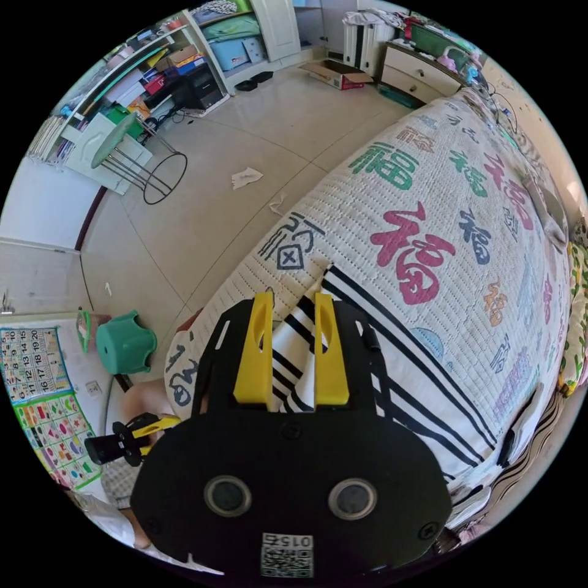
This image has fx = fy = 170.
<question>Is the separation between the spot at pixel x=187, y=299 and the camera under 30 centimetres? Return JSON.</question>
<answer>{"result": false}</answer>
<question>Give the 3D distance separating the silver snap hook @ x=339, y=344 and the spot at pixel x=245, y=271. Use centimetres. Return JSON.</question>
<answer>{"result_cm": null}</answer>
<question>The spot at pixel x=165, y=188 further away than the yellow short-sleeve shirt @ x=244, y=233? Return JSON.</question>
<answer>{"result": null}</answer>
